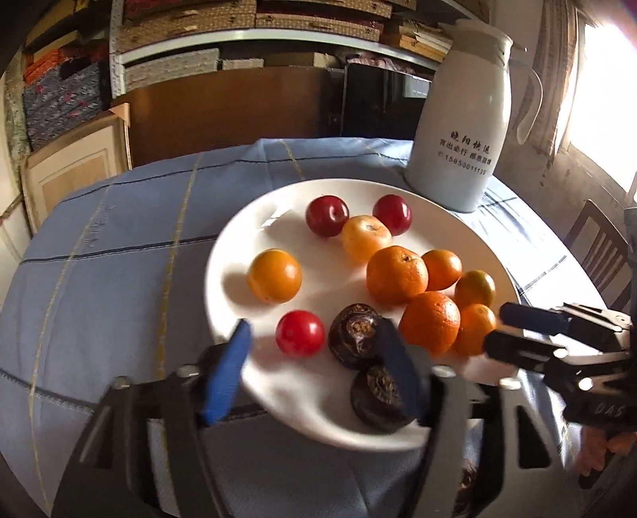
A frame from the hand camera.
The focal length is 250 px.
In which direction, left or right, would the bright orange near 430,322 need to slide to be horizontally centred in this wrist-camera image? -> left
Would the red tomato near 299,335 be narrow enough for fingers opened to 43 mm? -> yes
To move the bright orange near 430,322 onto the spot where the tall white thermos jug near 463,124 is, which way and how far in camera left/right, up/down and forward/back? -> right by 127 mm, up by 211 mm, forward by 113 mm
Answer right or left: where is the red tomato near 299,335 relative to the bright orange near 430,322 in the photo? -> left
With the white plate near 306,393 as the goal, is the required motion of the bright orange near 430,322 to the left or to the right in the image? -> left
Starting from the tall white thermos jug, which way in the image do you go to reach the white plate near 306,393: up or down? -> down
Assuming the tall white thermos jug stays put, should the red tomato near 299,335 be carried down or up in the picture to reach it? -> up
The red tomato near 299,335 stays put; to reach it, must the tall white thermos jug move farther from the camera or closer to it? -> closer
